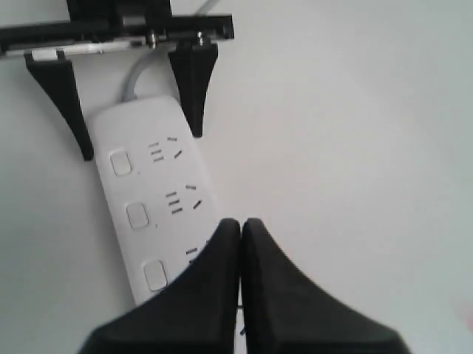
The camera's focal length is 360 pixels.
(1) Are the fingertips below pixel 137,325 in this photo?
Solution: no
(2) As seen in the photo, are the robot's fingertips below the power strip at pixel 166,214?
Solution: yes
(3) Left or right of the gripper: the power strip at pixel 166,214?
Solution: left
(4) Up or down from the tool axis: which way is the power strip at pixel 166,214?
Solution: down
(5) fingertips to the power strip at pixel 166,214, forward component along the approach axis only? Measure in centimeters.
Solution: 11.5
